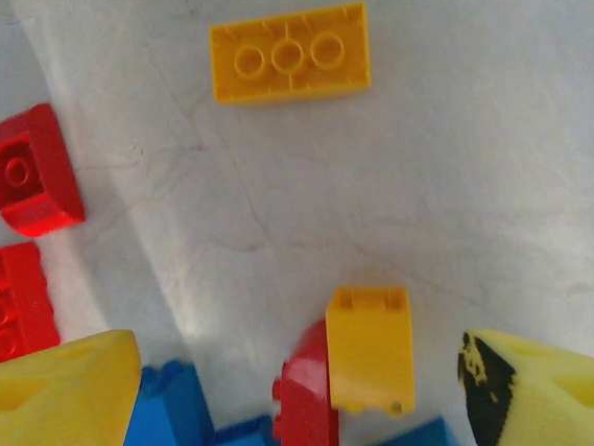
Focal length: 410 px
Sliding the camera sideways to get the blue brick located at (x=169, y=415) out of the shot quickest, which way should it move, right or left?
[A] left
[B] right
[B]
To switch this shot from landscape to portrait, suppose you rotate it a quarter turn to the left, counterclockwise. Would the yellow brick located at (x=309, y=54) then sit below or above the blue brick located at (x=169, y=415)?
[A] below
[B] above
[B]
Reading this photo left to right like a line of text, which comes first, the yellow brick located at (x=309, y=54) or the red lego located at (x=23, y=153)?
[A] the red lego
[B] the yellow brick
[A]
